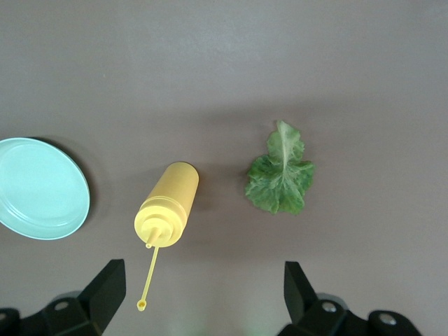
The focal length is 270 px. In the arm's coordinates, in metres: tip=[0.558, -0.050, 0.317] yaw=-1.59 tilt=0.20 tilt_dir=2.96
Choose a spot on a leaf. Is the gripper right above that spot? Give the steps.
Leaf: pixel (280, 175)
Spot straight below the gripper: (223, 146)
Gap right in the image ≈ 0.097 m
Gap up in the image ≈ -0.046 m
Image right, in the arm's axes = (cos(yaw), sin(yaw)) = (cos(-1.59), sin(-1.59)) = (-0.019, -1.000)
Image up, in the arm's axes = (-sin(yaw), cos(yaw)) = (1.000, -0.019)
Move = gap right * image right + gap up * image up = 0.097 * (-0.019, -1.000) + (-0.046) * (1.000, -0.019) = (-0.048, -0.096) m
New position = tip + move = (0.558, -0.050) + (-0.048, -0.096) = (0.510, -0.146) m
Distance to move = sqrt((-0.048)^2 + (-0.096)^2) = 0.107 m
Lined up (within 0.02 m)? 0.107 >= 0.02, so no
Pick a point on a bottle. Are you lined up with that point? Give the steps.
Bottle: pixel (168, 203)
Spot straight below the gripper: (223, 146)
Gap right in the image ≈ -0.066 m
Gap up in the image ≈ -0.038 m
Image right, in the arm's axes = (cos(yaw), sin(yaw)) = (cos(-1.59), sin(-1.59)) = (-0.019, -1.000)
Image up, in the arm's axes = (-sin(yaw), cos(yaw)) = (1.000, -0.019)
Move = gap right * image right + gap up * image up = -0.066 * (-0.019, -1.000) + (-0.038) * (1.000, -0.019) = (-0.037, 0.067) m
New position = tip + move = (0.558, -0.050) + (-0.037, 0.067) = (0.521, 0.017) m
Distance to move = sqrt((-0.037)^2 + 0.067^2) = 0.077 m
Lined up (within 0.02 m)? 0.077 >= 0.02, so no
